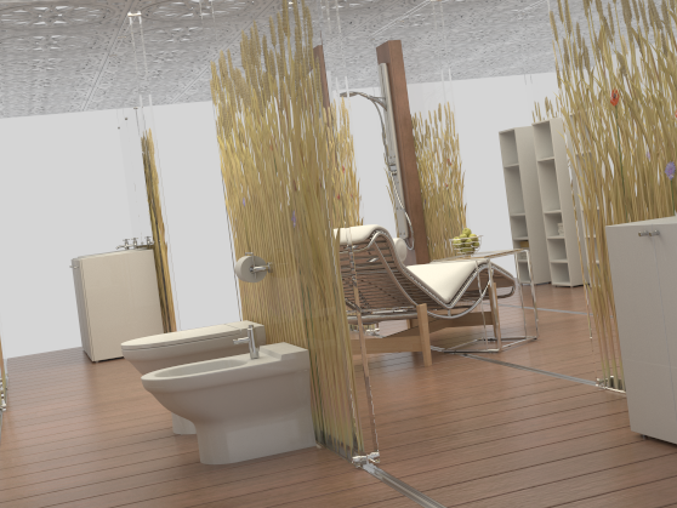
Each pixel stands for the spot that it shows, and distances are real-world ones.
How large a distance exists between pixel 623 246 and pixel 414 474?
103cm

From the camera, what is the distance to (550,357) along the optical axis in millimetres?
5615

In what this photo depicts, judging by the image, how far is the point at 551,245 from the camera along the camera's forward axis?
950cm

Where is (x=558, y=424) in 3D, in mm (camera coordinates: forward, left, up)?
(4000, -823, -639)

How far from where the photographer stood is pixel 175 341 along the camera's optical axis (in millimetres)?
4792

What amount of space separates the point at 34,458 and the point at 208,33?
214 centimetres

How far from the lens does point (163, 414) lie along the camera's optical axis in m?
5.56

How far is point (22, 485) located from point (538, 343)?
119 inches

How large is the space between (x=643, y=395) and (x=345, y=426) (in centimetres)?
104

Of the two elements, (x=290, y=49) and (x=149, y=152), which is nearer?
(x=290, y=49)

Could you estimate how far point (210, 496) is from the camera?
370 cm

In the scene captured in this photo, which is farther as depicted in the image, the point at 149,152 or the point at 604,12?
the point at 149,152

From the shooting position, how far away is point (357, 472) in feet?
12.3

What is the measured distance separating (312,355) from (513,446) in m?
0.86

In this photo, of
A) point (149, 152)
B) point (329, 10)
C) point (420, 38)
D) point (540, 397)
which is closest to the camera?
point (540, 397)

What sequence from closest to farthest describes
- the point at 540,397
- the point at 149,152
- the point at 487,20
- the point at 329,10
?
the point at 540,397
the point at 329,10
the point at 149,152
the point at 487,20

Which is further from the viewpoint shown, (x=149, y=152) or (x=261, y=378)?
(x=149, y=152)

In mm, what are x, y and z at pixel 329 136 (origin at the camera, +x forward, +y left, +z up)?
(3797, 31, 416)

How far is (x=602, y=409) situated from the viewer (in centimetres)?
416

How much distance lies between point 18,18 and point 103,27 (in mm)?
899

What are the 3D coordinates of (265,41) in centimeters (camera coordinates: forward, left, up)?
(422, 29, 83)

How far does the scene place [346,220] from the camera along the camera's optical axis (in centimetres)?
376

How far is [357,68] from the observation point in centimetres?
1432
